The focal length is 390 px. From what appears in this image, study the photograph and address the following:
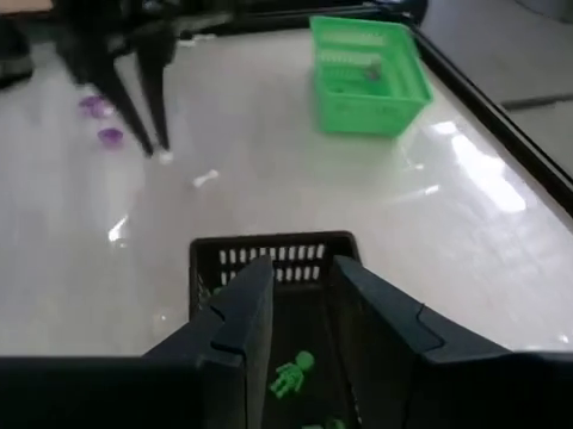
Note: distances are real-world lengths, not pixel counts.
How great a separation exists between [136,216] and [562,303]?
0.357 meters

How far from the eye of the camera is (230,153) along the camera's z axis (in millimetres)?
380

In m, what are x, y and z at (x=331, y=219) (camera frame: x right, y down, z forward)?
(0.039, 0.005, 0.344)

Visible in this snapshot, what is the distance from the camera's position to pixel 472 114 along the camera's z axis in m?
0.465

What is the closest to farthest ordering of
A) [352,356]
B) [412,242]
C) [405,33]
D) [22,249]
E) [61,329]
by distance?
[352,356] → [61,329] → [22,249] → [412,242] → [405,33]

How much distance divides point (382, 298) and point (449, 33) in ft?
8.860

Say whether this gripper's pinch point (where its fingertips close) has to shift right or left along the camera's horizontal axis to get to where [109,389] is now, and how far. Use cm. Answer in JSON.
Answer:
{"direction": "left", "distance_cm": 2.3}

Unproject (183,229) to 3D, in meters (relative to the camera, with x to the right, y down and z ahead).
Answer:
(-0.086, 0.012, 0.320)

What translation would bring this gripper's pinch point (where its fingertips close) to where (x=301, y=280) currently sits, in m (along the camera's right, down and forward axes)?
(0.004, 0.032, 0.184)

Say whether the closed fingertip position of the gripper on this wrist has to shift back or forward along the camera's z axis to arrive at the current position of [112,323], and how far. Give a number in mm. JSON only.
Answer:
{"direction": "forward", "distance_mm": 157}

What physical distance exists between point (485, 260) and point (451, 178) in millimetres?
95

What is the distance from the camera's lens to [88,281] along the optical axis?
0.924ft

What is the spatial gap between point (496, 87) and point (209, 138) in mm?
2110

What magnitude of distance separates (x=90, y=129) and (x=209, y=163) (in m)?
0.127

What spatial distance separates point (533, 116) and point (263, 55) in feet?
6.269

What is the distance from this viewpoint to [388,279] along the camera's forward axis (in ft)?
1.034

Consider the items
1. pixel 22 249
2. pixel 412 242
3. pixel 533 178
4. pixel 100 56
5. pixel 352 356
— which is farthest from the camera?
pixel 533 178

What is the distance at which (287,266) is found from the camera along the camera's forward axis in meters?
0.282

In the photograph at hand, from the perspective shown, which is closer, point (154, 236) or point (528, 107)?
point (154, 236)

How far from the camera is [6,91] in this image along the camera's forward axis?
1.305 feet

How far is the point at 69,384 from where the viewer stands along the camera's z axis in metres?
0.034

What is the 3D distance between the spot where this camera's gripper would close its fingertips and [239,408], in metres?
0.059

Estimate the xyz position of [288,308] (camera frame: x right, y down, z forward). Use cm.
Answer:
(0.1, 6.8, 28.5)

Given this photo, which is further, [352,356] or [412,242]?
[412,242]

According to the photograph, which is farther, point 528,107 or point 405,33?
point 528,107

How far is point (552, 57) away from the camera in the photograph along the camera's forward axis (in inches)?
90.84

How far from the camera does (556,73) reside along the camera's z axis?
2208 millimetres
